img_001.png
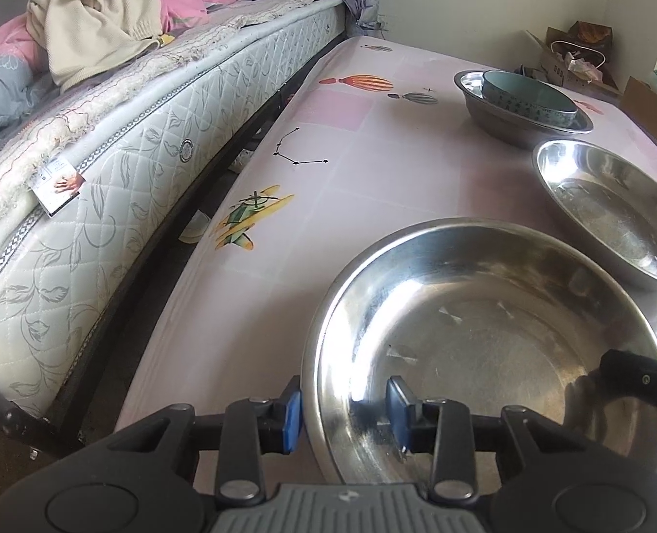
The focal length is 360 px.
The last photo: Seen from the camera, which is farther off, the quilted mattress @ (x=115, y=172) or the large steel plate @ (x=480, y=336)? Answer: quilted mattress
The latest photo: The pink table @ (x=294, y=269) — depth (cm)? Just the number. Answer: 22.7
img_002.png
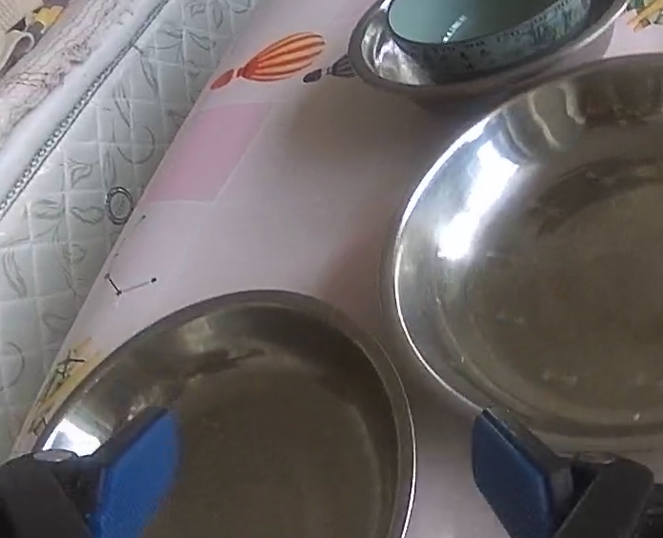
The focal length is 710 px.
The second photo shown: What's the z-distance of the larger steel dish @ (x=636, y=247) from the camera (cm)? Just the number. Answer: 28.3
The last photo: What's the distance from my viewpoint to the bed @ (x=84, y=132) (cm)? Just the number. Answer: 77.5
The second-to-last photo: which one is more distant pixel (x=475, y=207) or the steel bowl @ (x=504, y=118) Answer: steel bowl @ (x=504, y=118)
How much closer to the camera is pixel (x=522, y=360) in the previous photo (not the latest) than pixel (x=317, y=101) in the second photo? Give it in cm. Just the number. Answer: 31.1
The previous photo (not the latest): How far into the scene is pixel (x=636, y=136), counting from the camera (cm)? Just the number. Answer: 43.5
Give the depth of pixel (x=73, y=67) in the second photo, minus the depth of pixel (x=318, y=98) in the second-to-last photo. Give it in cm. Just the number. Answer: 34.8
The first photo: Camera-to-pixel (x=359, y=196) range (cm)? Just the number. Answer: 27.6
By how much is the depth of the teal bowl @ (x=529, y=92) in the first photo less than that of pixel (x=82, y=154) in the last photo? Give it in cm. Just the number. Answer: 41.6
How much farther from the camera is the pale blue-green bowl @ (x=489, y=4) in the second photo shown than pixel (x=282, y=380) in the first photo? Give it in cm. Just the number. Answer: 21.2
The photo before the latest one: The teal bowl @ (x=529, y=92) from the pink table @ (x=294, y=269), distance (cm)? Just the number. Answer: 36.7
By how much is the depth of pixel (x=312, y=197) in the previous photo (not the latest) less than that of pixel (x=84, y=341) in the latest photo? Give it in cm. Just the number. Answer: 13.9
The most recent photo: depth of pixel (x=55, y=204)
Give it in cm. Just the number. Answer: 74.0
